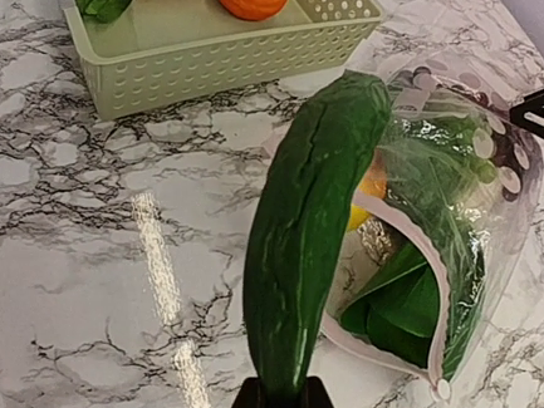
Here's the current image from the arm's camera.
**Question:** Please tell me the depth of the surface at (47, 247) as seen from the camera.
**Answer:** It's about 275 mm away.

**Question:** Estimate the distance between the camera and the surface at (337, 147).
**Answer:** I'd estimate 110 mm.

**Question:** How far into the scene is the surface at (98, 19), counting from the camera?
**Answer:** The camera is 365 mm from the surface at (98, 19).

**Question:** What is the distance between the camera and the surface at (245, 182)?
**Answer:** Somewhere near 349 mm.

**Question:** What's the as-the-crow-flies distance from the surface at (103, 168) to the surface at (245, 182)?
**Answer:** It comes to 116 mm.

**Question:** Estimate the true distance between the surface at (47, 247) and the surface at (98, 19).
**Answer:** Close to 230 mm.

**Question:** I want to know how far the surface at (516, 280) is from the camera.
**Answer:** Looks like 403 mm.

